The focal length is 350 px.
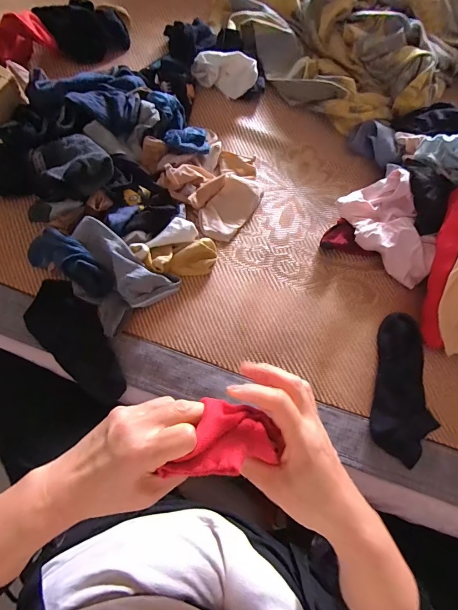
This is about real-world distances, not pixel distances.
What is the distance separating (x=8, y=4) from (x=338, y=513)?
3.492ft

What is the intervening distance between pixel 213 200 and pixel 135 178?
0.13 m

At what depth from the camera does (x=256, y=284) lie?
551 millimetres

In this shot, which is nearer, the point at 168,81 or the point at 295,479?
the point at 295,479

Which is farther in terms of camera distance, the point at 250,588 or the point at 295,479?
the point at 250,588

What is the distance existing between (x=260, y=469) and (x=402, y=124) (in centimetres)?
65.2

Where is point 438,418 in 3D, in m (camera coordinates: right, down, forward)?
(0.293, 0.158, 0.484)

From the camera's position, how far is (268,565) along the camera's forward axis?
0.37 meters

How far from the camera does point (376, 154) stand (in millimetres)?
597

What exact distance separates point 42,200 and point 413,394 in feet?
2.01

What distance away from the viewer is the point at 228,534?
38.0 cm

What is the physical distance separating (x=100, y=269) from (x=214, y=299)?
0.17m

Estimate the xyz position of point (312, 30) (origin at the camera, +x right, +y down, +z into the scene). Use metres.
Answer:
(0.166, -0.548, 0.692)

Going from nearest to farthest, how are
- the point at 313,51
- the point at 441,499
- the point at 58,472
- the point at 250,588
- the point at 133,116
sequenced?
the point at 58,472 < the point at 250,588 < the point at 441,499 < the point at 133,116 < the point at 313,51

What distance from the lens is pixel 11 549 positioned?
0.852 ft

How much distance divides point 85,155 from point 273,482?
1.617 ft

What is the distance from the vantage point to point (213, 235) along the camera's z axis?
1.846ft

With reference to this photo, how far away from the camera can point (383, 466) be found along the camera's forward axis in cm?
47.1

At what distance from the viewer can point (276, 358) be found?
518 mm

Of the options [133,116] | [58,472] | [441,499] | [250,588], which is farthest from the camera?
[133,116]

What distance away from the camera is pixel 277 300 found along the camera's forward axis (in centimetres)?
54.3

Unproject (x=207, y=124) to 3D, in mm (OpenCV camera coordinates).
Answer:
(-41, -343, 656)

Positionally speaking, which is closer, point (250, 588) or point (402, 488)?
point (250, 588)
